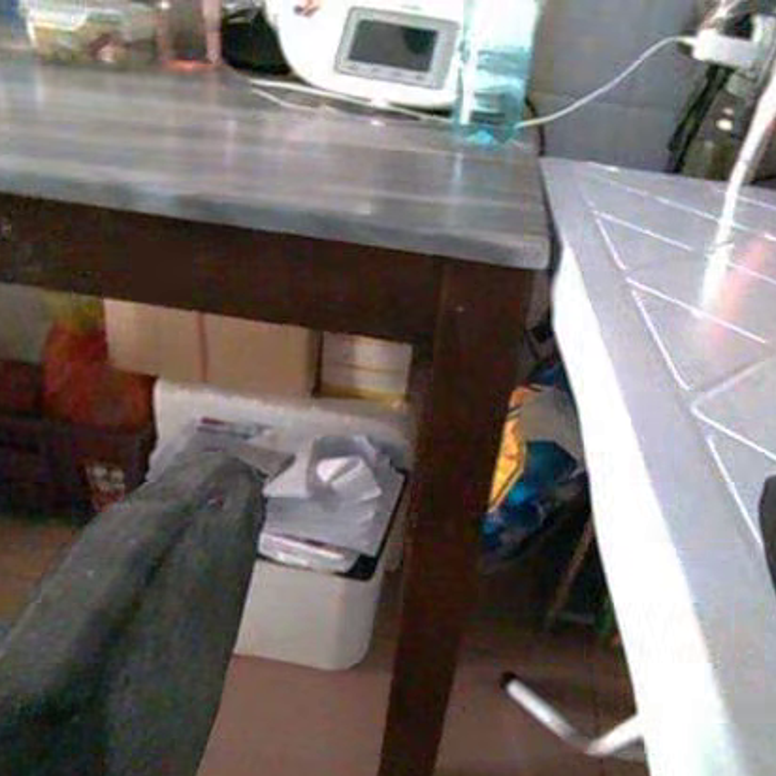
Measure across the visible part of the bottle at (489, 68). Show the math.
Real span ≈ 6.4 cm
Edge pixels: (463, 64), (528, 74)
Span in pixels = √((528 − 463)² + (74 − 64)²) = 66 px
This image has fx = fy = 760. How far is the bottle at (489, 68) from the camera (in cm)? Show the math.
Depth = focal length × real span ÷ span in pixels = 760 × 6.4 ÷ 66 = 73.7 cm
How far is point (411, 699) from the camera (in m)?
0.772
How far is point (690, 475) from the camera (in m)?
0.262
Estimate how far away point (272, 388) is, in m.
1.104
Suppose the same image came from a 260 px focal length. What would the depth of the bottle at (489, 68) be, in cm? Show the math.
Depth = focal length × real span ÷ span in pixels = 260 × 6.4 ÷ 66 = 25.2 cm
